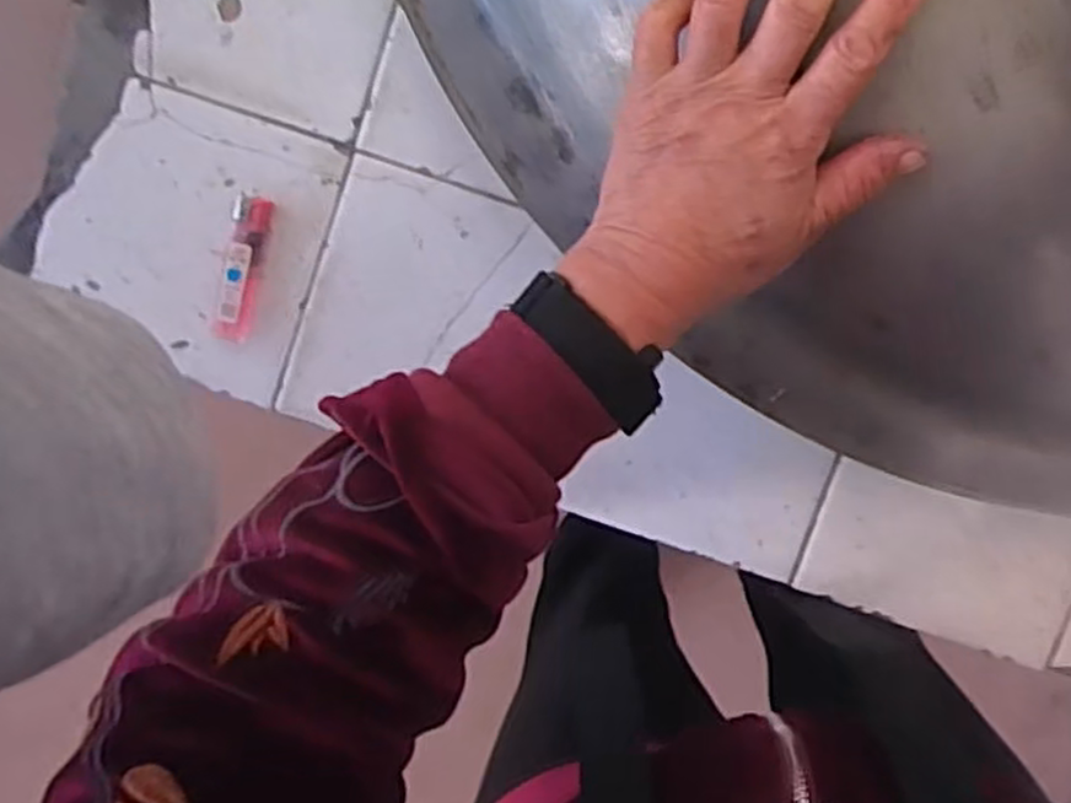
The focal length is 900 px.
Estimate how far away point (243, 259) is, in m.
0.470
